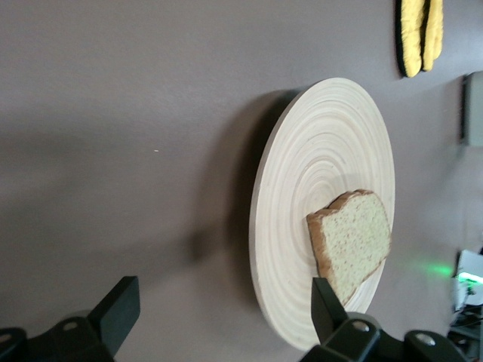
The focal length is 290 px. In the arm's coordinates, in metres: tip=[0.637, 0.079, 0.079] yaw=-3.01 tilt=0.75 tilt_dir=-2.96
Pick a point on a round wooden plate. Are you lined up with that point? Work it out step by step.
Round wooden plate: pixel (327, 148)
Where the gripper would land, going straight down: (159, 263)
Error right in the picture: about 0.214 m
Error up in the picture: about 0.092 m
Picture right, in the arm's axes = (cos(yaw), sin(yaw)) = (cos(-3.01), sin(-3.01)) = (-0.991, -0.131)
Picture up, in the arm's axes = (-sin(yaw), cos(yaw)) = (0.131, -0.991)
Move = error right * picture right + error up * picture up = 0.214 * (-0.991, -0.131) + 0.092 * (0.131, -0.991) = (-0.200, -0.119) m
New position = tip + move = (0.637, 0.079) + (-0.200, -0.119) = (0.437, -0.040) m
Length of the move = sqrt((-0.200)^2 + (-0.119)^2) = 0.233 m
Lined up (within 0.02 m)? 0.233 >= 0.02, so no
